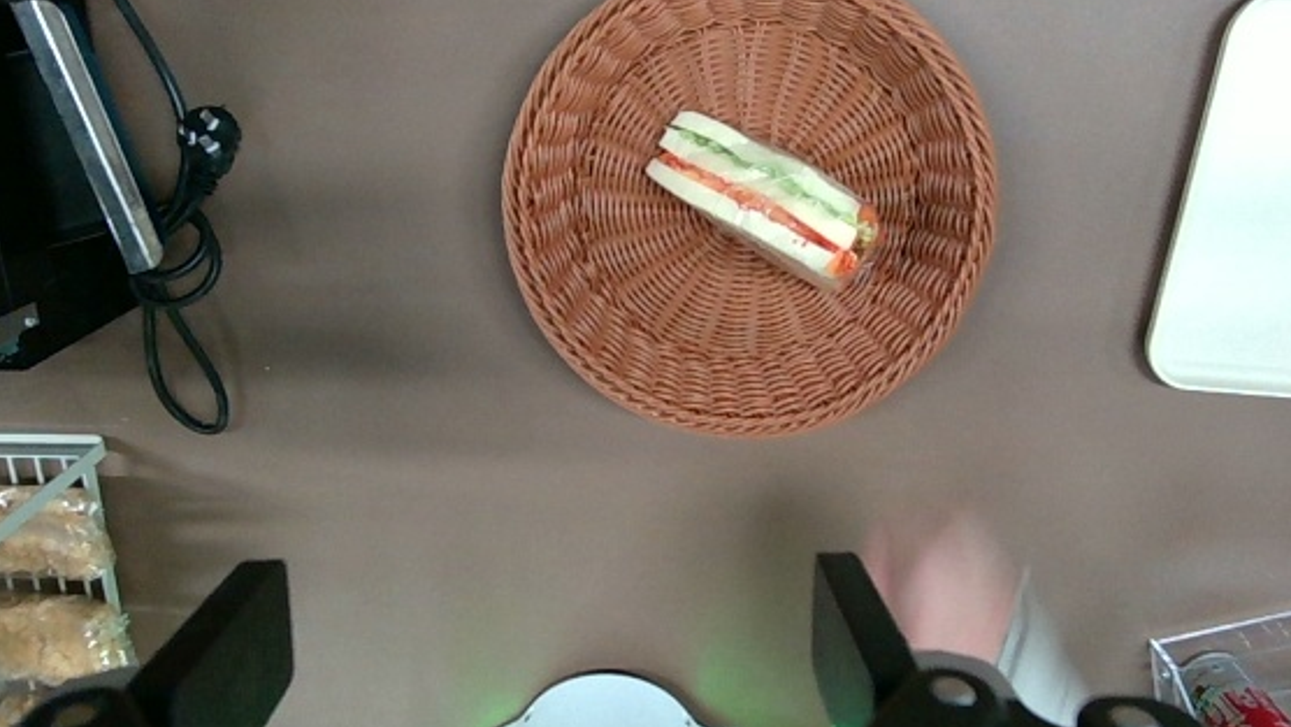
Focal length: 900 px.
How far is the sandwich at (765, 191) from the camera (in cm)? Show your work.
Physical span ≈ 5.1 cm
Edges: (738, 234), (788, 156)
Span in pixels = √((788 - 738)² + (234 - 156)²) = 93 px
Distance = focal length × physical span / span in pixels = 900 × 5.1 / 93 = 49.4 cm
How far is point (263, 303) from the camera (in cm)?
61.6
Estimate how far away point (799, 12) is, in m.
0.531
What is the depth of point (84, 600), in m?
0.665
